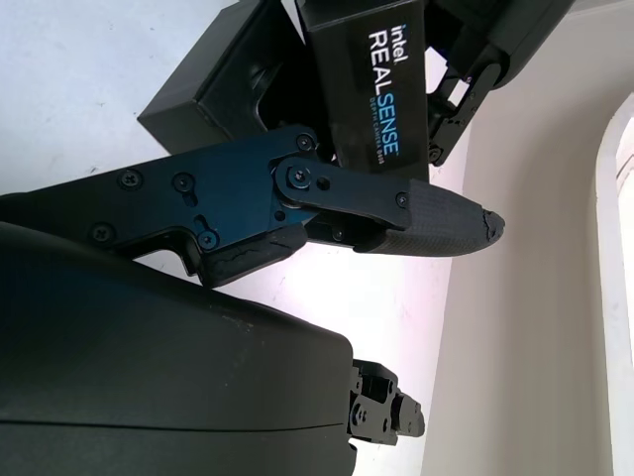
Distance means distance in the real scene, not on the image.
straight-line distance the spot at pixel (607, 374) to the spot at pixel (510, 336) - 0.16 metres
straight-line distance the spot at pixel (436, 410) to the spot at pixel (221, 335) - 0.63 metres
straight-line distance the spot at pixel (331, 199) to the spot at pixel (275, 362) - 0.04 metres
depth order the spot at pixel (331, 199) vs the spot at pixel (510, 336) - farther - the spot at pixel (510, 336)
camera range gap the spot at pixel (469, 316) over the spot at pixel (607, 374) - 0.16 metres
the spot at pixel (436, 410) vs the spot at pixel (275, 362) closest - the spot at pixel (275, 362)
